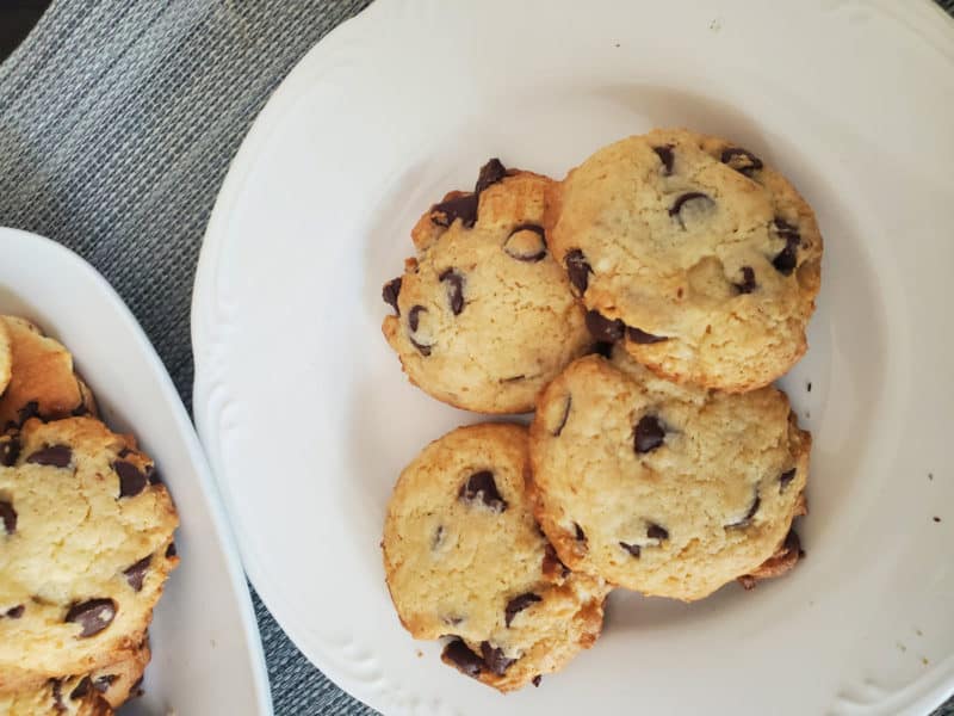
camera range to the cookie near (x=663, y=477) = 31.5 centimetres
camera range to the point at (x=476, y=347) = 33.5 centimetres
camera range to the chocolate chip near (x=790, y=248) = 30.6 centimetres
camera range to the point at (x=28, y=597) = 32.7 centimetres
